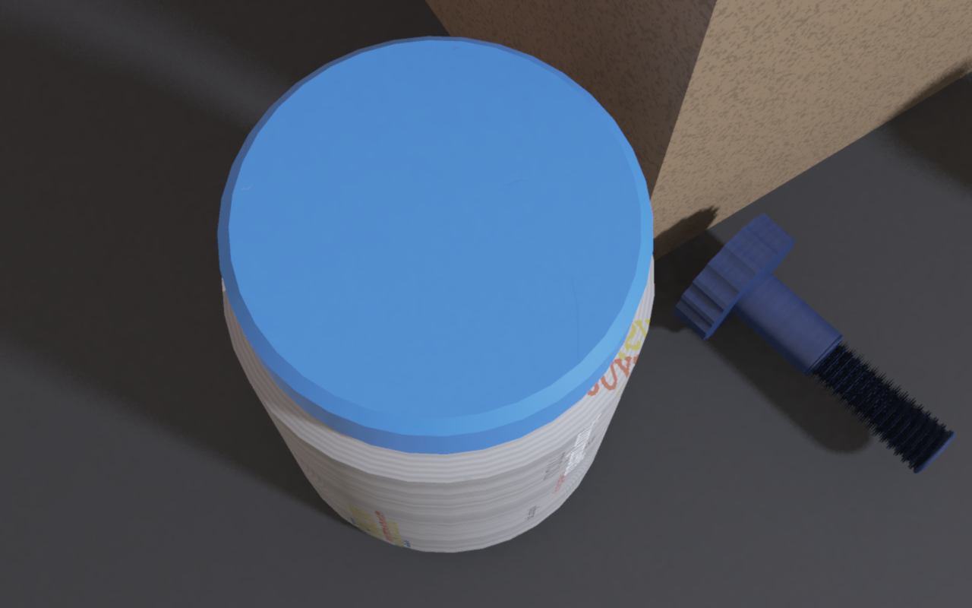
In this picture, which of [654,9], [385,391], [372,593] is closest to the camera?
[385,391]

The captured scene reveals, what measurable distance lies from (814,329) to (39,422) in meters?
0.166

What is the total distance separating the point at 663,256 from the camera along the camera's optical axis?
0.277m

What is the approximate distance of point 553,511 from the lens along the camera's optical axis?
0.818 ft

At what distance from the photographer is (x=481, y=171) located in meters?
0.178

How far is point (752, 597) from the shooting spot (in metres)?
0.250

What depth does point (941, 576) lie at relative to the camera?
0.253 m

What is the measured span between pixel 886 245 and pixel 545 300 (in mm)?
137

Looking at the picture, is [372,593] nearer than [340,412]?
No

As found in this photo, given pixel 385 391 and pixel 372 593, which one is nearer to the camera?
pixel 385 391

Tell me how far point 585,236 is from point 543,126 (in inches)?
0.74

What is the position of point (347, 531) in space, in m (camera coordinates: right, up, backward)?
(-0.029, -0.048, -0.254)

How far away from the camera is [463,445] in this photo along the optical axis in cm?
17.3

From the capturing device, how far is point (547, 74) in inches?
7.23

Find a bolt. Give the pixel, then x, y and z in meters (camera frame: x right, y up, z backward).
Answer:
(804, 338), at (0.066, -0.007, -0.249)

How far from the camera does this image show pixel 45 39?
29.4 cm

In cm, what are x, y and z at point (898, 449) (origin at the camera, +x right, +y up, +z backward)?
(8.4, -3.0, -24.7)

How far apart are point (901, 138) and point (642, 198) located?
0.136 metres
